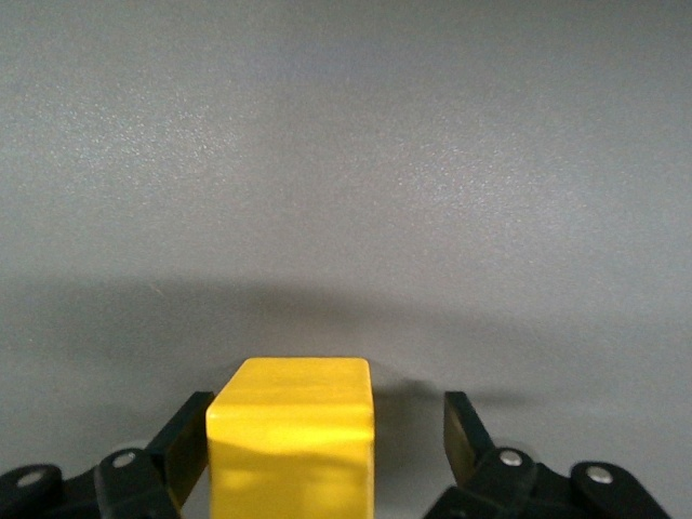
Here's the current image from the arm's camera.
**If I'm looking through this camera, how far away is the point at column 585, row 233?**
Approximately 0.171 m.

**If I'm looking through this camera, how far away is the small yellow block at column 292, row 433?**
Approximately 0.119 m.

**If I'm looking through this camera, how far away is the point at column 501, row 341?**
Approximately 0.173 m.

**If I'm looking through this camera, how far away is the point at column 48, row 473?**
Approximately 0.101 m.

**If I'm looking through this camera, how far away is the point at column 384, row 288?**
Approximately 0.170 m.

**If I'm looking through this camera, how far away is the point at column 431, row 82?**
Approximately 0.166 m.

